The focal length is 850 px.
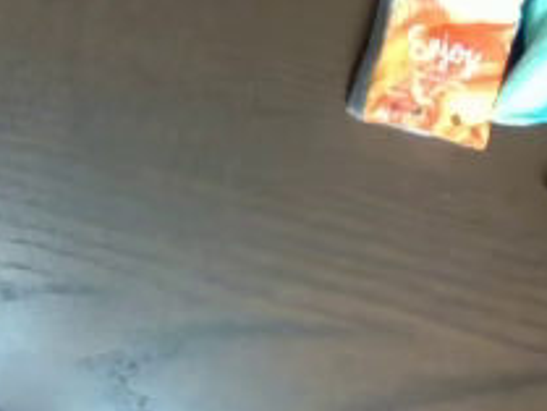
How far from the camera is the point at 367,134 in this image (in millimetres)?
345

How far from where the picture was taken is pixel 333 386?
36.2 centimetres

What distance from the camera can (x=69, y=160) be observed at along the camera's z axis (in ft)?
1.065

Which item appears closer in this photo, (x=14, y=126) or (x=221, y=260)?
(x=14, y=126)

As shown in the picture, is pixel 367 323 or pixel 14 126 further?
pixel 367 323

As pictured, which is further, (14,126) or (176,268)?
(176,268)

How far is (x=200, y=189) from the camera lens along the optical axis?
0.336 m

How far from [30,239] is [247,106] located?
9.9 cm

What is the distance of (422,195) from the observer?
35.4cm

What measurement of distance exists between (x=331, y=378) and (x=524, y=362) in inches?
3.41

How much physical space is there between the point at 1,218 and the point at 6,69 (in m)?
0.057

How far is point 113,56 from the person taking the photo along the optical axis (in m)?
0.320

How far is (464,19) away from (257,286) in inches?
5.20

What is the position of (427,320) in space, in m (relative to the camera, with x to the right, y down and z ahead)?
(0.065, 0.048, 0.365)

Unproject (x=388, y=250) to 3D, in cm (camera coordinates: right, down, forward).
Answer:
(4.7, 1.8, 35.5)

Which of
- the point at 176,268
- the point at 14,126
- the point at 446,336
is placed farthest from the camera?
the point at 446,336

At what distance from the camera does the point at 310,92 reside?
0.337m

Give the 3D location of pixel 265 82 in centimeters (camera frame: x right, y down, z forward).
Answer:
(-0.3, -4.9, 33.3)

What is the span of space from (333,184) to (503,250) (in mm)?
80

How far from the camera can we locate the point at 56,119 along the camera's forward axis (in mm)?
321

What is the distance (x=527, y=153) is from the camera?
0.359 metres

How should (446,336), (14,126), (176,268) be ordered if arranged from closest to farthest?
1. (14,126)
2. (176,268)
3. (446,336)

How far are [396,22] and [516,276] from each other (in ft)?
0.423
